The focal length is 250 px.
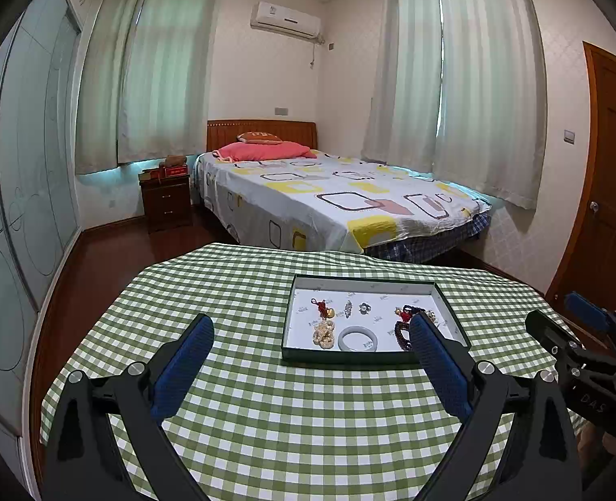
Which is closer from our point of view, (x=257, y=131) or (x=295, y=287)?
(x=295, y=287)

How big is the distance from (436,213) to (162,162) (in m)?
2.219

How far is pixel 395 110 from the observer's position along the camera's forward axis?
1.789 m

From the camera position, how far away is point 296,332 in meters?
0.422

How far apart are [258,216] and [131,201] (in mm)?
1727

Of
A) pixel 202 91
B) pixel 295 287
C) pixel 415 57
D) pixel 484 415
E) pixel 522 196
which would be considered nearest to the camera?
pixel 484 415

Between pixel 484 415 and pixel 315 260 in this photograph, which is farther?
pixel 315 260

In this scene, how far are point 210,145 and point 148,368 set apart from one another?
2551mm

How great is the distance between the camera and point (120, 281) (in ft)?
4.168

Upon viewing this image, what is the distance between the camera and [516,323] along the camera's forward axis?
42.5 centimetres

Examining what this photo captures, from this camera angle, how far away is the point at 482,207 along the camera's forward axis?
4.582 feet

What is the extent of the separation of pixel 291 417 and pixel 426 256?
101.8cm

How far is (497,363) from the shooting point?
33.1 cm

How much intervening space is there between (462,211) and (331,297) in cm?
116.2

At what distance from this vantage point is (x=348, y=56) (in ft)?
6.935

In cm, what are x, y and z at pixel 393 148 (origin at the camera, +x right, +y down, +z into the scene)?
(74.1, -88.3, 194.8)

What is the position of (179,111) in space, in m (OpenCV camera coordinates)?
(-1.213, -1.293, 1.840)

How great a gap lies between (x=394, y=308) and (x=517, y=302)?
15.77 inches

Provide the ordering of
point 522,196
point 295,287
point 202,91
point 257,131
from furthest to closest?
point 257,131, point 202,91, point 522,196, point 295,287

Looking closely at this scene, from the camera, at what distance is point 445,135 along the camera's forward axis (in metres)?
1.543

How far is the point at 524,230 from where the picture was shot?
125.3 centimetres

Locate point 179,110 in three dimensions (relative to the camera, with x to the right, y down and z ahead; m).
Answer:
(-1.218, -1.309, 1.832)

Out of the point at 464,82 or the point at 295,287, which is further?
the point at 464,82
